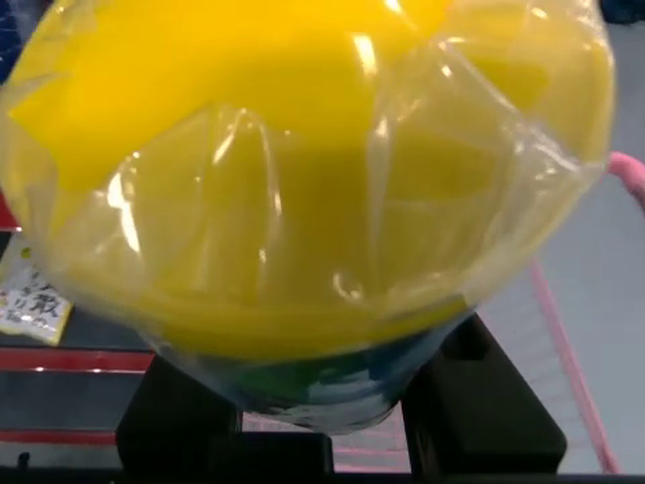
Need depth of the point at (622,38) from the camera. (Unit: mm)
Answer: about 2870 millimetres
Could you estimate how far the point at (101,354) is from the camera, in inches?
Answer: about 27.0 inches
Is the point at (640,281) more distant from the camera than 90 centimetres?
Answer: yes
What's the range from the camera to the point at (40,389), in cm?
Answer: about 96.2 centimetres
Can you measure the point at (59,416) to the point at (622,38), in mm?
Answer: about 3484 millimetres
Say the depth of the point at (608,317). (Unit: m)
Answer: about 1.691 metres
